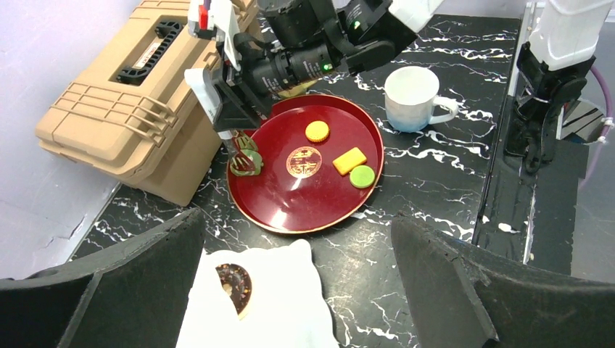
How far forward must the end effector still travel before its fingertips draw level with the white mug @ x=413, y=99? approximately 35.4 centimeters
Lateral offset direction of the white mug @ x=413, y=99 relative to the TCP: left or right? right
